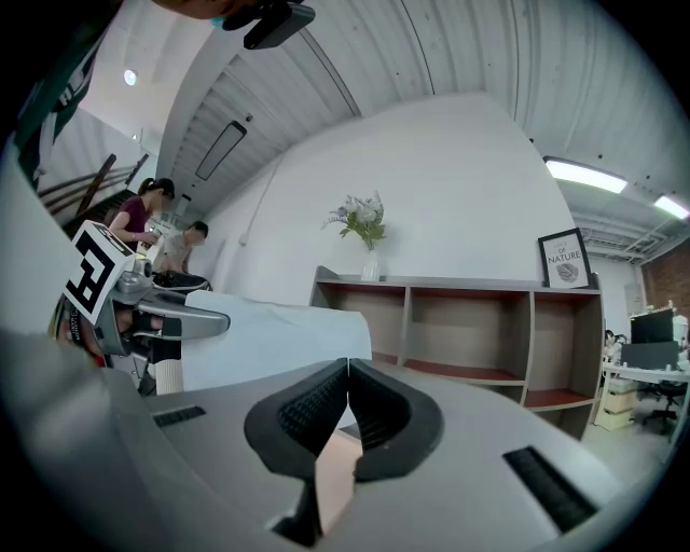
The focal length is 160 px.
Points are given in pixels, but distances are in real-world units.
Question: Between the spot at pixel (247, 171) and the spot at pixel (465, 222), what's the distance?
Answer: 2.823 m.

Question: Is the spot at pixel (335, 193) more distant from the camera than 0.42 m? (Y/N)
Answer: Y.

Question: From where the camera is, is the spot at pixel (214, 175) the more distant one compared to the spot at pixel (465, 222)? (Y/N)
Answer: Y.

